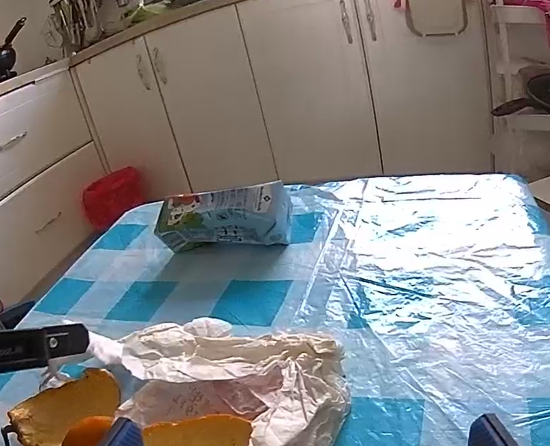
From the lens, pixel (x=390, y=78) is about 1228 millimetres away.
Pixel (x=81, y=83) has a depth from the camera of 1570 millimetres.
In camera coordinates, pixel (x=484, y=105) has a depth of 1152 millimetres.
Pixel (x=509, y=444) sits 79 millimetres from the camera.
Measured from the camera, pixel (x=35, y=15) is 1841 millimetres away.
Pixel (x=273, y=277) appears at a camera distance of 348 millimetres.
